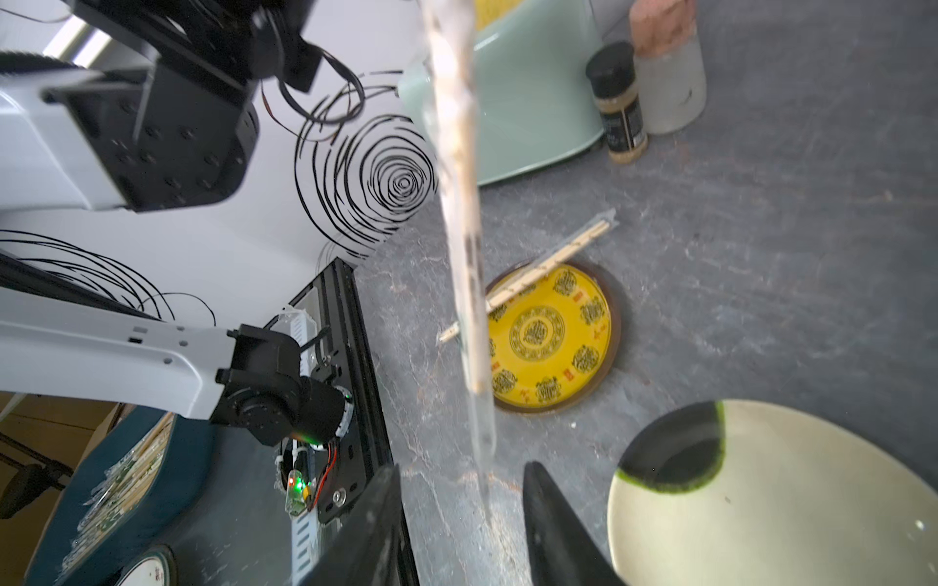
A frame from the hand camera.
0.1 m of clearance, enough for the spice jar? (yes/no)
yes
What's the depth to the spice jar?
around 0.320 m
